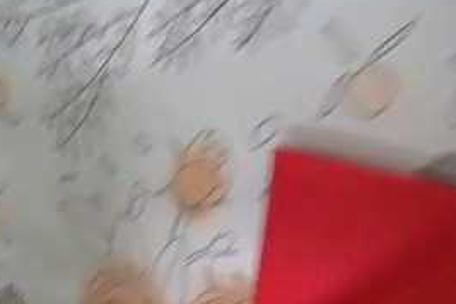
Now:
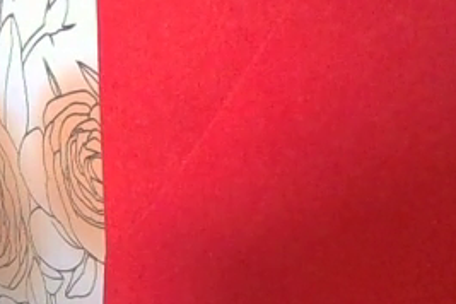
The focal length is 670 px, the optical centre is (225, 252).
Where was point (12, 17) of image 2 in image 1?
[183, 237]
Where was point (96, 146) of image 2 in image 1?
out of view
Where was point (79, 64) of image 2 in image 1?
[234, 274]
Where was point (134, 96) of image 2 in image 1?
[276, 300]
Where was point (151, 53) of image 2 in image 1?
[292, 280]
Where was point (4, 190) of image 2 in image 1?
out of view
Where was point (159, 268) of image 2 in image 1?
out of view
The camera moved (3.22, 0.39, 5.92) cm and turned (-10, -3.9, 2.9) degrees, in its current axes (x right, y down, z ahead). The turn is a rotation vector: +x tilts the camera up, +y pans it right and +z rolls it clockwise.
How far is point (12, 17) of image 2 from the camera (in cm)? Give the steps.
Match in image 1: (183, 237)
Lens distortion: small
With the camera's turn undone = (183, 237) rotated by (10, 3.9, -2.9) degrees = (225, 120)
Disparity in x = 225 - 12 = 213 px
Pixels from centre = 225 - 225 = 0 px
Depth = (focal length * move right - pixels from centre * move ahead) / disparity = (670 * 3.22 - 0 * 5.92) / 213 = (2157.4 - 0) / 213 = 2157.4 / 213 = 10.1 cm
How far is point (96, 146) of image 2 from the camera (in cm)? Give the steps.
Match in image 1: out of view, so can't triangulate
Depth ~ 9.4 cm
